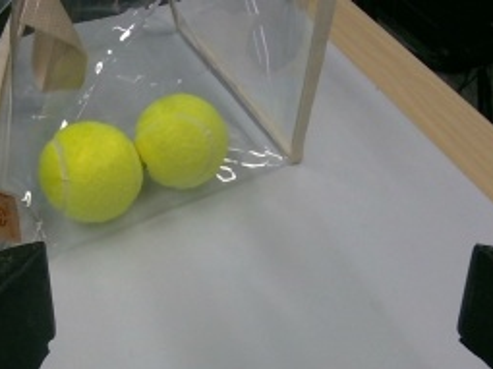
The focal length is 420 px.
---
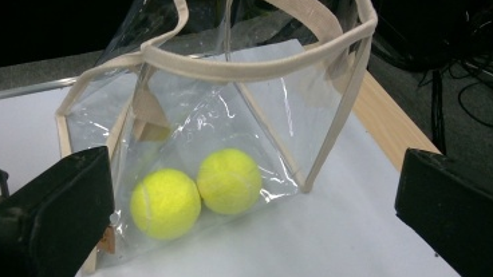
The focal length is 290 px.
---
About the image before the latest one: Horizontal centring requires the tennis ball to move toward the right.
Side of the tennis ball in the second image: left.
